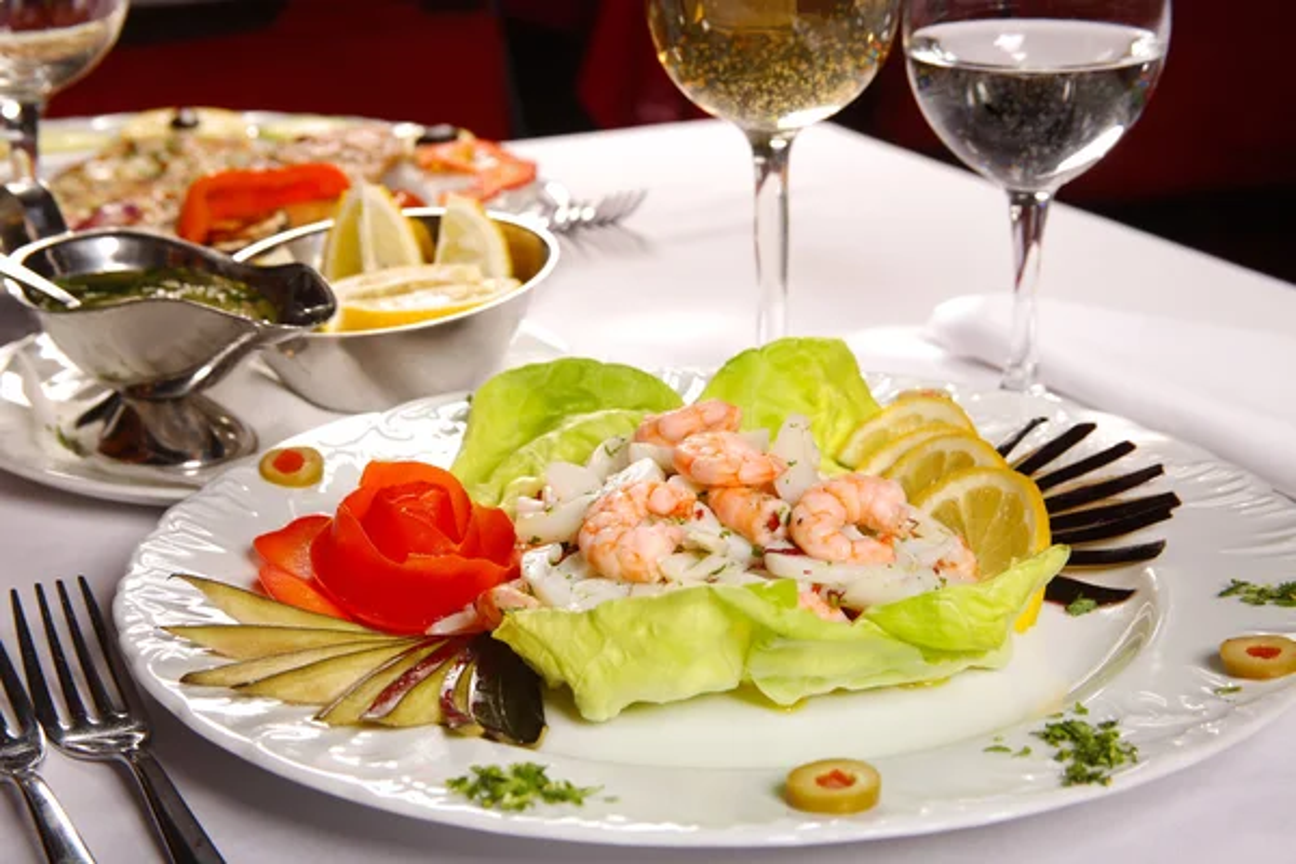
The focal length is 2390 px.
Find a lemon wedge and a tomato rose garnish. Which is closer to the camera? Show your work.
Lemon wedge: at (411, 294), depth ≈ 85.1 cm
Tomato rose garnish: at (394, 549), depth ≈ 65.3 cm
Depths: 65.3 < 85.1
Closer: tomato rose garnish
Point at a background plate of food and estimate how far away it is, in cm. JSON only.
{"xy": [262, 169], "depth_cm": 104.9}
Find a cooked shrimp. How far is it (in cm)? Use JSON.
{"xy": [636, 530], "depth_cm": 61.9}
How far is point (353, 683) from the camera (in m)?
0.600
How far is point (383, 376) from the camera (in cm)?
81.9
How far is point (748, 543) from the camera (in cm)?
63.3
